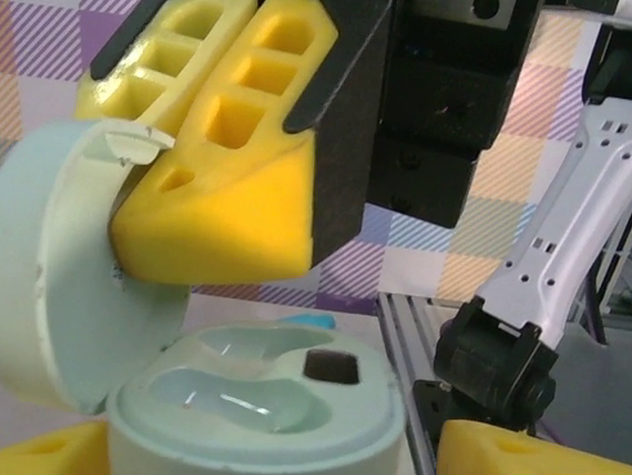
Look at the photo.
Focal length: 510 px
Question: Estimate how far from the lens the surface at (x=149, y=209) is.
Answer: about 82 millimetres

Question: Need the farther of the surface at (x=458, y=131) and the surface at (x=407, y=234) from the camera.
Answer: the surface at (x=407, y=234)

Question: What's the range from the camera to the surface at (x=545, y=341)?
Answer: about 389 millimetres

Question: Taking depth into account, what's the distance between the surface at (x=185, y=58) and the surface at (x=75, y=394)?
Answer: about 67 millimetres

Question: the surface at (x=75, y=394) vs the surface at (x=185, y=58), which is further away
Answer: the surface at (x=185, y=58)

